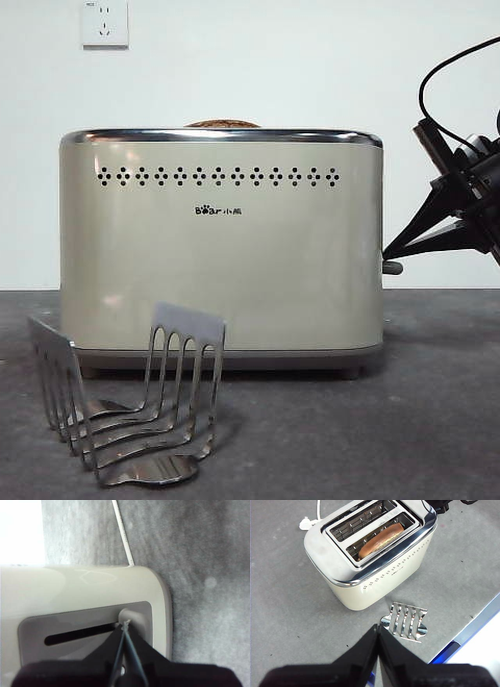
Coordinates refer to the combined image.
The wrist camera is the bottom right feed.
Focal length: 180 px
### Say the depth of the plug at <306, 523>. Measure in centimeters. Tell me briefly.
The plug at <306, 523> is at a depth of 55.0 centimeters.

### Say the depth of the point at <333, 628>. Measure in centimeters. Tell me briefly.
The point at <333, 628> is at a depth of 45.1 centimeters.

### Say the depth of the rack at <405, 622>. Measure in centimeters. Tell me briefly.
The rack at <405, 622> is at a depth of 45.4 centimeters.

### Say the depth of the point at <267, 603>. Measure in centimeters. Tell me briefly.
The point at <267, 603> is at a depth of 47.9 centimeters.

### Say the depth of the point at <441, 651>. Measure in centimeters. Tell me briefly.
The point at <441, 651> is at a depth of 43.2 centimeters.

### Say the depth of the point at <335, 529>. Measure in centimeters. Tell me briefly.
The point at <335, 529> is at a depth of 34.3 centimeters.

